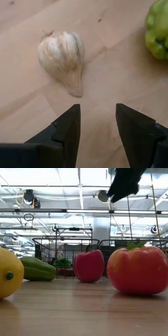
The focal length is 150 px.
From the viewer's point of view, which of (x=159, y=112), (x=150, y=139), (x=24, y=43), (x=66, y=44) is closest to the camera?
(x=150, y=139)

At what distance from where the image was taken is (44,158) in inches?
1.63

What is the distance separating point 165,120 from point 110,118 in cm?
5.8

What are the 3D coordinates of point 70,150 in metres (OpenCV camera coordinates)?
(-0.007, 0.034, 0.075)

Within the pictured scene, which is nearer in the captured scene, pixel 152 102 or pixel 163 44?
pixel 163 44

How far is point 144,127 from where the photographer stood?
68 millimetres

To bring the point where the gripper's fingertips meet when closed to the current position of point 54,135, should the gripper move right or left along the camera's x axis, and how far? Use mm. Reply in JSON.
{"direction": "left", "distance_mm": 21}

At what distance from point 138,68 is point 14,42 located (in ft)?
0.50

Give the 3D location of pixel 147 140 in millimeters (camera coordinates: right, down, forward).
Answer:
(27, 24, 63)

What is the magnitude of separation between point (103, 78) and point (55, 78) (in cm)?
5.5

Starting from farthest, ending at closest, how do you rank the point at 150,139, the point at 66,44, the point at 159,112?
the point at 159,112 → the point at 66,44 → the point at 150,139

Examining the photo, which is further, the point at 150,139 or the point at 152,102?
the point at 152,102

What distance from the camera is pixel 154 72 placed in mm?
172

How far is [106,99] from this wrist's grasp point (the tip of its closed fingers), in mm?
57

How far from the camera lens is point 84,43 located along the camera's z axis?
182 mm

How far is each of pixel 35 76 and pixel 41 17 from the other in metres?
0.08

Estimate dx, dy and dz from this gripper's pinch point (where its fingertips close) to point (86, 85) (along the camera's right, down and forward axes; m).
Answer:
(-0.006, -0.019, 0.060)

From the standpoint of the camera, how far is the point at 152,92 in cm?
16.7

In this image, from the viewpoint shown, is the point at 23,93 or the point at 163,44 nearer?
the point at 163,44

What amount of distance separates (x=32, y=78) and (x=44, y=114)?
0.04 meters

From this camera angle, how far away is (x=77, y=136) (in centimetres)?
9.5

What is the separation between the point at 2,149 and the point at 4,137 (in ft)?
0.47

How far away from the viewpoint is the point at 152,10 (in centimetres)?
14.6

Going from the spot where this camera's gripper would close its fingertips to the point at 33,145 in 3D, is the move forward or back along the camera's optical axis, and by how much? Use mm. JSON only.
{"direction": "back", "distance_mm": 75}

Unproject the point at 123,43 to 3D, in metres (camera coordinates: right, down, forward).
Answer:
(0.047, -0.048, 0.182)

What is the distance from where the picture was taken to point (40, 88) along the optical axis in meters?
0.17

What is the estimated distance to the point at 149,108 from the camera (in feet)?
0.53
